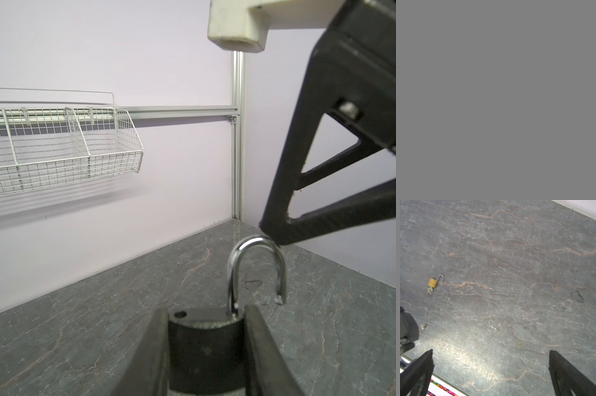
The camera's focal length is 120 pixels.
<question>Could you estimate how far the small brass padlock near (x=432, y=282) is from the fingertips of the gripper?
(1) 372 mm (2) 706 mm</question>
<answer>1</answer>
